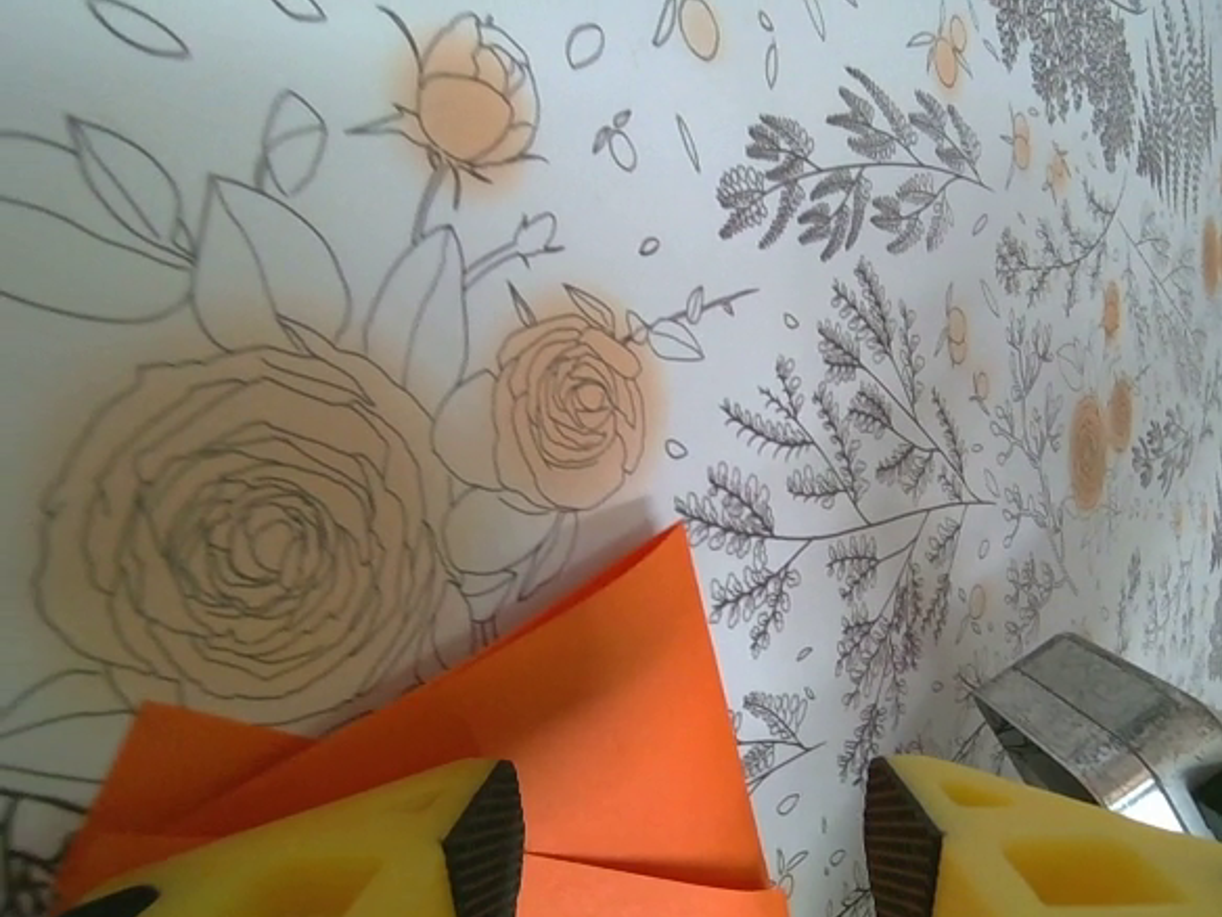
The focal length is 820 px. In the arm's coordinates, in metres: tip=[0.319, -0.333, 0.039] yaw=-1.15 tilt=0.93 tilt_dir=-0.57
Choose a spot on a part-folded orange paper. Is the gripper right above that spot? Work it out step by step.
Part-folded orange paper: pixel (649, 895)
Going straight down, the gripper lands at: (570, 753)
Error right in the image ~ 0.015 m
Error up in the image ~ -0.025 m
Image right, in the arm's axes = (cos(yaw), sin(yaw)) = (cos(-1.15), sin(-1.15)) = (0.408, -0.913)
Image up, in the arm's axes = (-sin(yaw), cos(yaw)) = (0.913, 0.408)
Move = error right * image right + error up * image up = 0.015 * (0.408, -0.913) + (-0.025) * (0.913, 0.408) = (-0.017, -0.024) m
Target = tip + move = (0.319, -0.333) + (-0.017, -0.024) = (0.302, -0.357) m
Length of the move = sqrt((-0.017)**2 + (-0.024)**2) = 0.029 m
Lined up (within 0.02 m)? 0.029 >= 0.02, so no
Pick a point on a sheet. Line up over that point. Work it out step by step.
Sheet: pixel (411, 302)
Going straight down, the gripper lands at: (570, 753)
Error right in the image ~ -0.022 m
Error up in the image ~ 0.056 m
Image right, in the arm's axes = (cos(yaw), sin(yaw)) = (cos(-1.15), sin(-1.15)) = (0.408, -0.913)
Image up, in the arm's axes = (-sin(yaw), cos(yaw)) = (0.913, 0.408)
Move = error right * image right + error up * image up = -0.022 * (0.408, -0.913) + 0.056 * (0.913, 0.408) = (0.042, 0.043) m
Target = tip + move = (0.319, -0.333) + (0.042, 0.043) = (0.361, -0.290) m
Length of the move = sqrt(0.042**2 + 0.043**2) = 0.060 m
Lined up before moving (within 0.02 m)? 0.060 >= 0.02, so no
